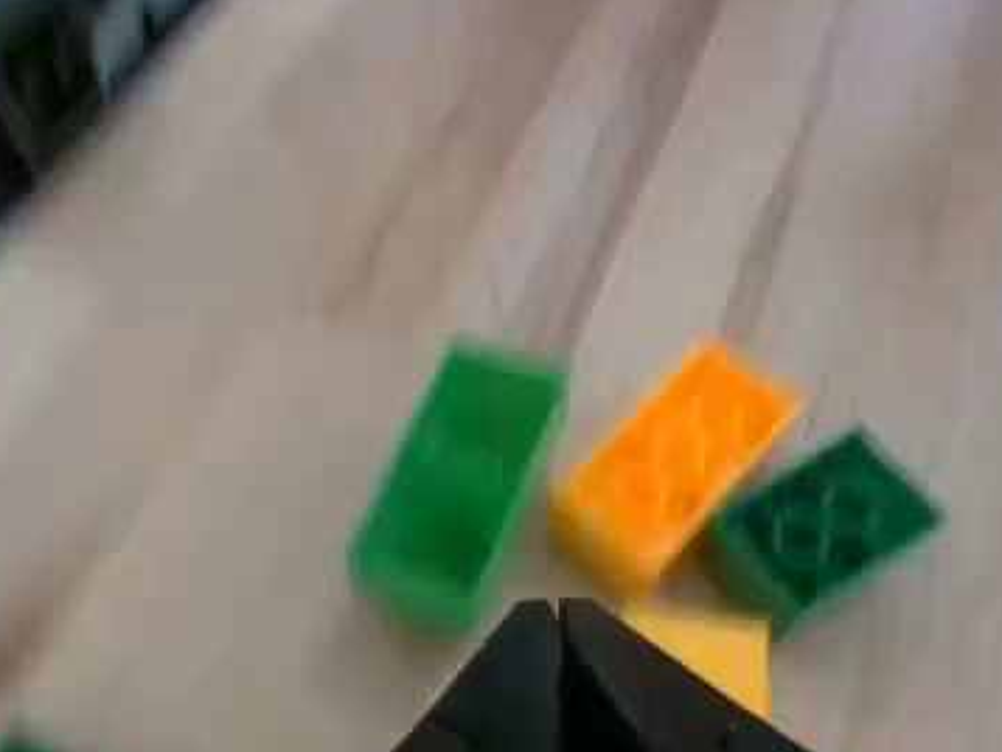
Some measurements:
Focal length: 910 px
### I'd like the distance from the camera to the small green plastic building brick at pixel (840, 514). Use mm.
Maybe 224 mm.

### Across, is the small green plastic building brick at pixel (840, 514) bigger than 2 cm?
yes

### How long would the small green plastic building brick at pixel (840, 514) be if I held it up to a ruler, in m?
0.053 m or so.

